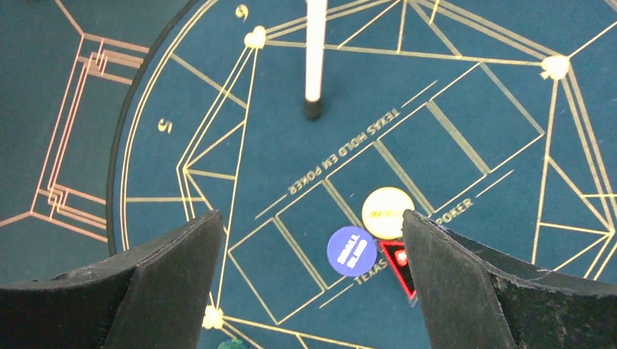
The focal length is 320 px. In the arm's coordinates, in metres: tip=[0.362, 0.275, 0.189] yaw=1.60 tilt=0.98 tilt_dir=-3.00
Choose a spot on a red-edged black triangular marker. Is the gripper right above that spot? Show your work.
Red-edged black triangular marker: at (393, 247)
Where the gripper would land: (339, 232)
Gap right in the image: about 0.051 m
Gap up in the image: about -0.014 m
Image right, in the arm's axes = (cos(yaw), sin(yaw)) = (cos(1.60), sin(1.60)) = (-0.029, 1.000)
Image up, in the arm's axes = (-sin(yaw), cos(yaw)) = (-1.000, -0.029)
Move = gap right * image right + gap up * image up = 0.051 * (-0.029, 1.000) + (-0.014) * (-1.000, -0.029) = (0.013, 0.051) m
New position = tip + move = (0.362, 0.275) + (0.013, 0.051) = (0.375, 0.326) m
Distance to move = sqrt(0.013^2 + 0.051^2) = 0.053 m
Lined up (within 0.02 m)? 0.053 >= 0.02, so no
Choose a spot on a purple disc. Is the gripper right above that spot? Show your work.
Purple disc: at (352, 249)
Where the gripper would land: (339, 232)
Gap right in the image: about 0.013 m
Gap up in the image: about -0.015 m
Image right, in the arm's axes = (cos(yaw), sin(yaw)) = (cos(1.60), sin(1.60)) = (-0.029, 1.000)
Image up, in the arm's axes = (-sin(yaw), cos(yaw)) = (-1.000, -0.029)
Move = gap right * image right + gap up * image up = 0.013 * (-0.029, 1.000) + (-0.015) * (-1.000, -0.029) = (0.015, 0.013) m
New position = tip + move = (0.362, 0.275) + (0.015, 0.013) = (0.377, 0.288) m
Distance to move = sqrt(0.015^2 + 0.013^2) = 0.01985 m
Lined up (within 0.02 m)? 0.01985 < 0.02, so yes
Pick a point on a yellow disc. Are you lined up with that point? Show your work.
Yellow disc: at (388, 201)
Where the gripper would land: (339, 232)
Gap right in the image: about 0.048 m
Gap up in the image: about 0.029 m
Image right, in the arm's axes = (cos(yaw), sin(yaw)) = (cos(1.60), sin(1.60)) = (-0.029, 1.000)
Image up, in the arm's axes = (-sin(yaw), cos(yaw)) = (-1.000, -0.029)
Move = gap right * image right + gap up * image up = 0.048 * (-0.029, 1.000) + 0.029 * (-1.000, -0.029) = (-0.030, 0.047) m
New position = tip + move = (0.362, 0.275) + (-0.030, 0.047) = (0.332, 0.322) m
Distance to move = sqrt((-0.030)^2 + 0.047^2) = 0.056 m
Lined up (within 0.02 m)? 0.056 >= 0.02, so no
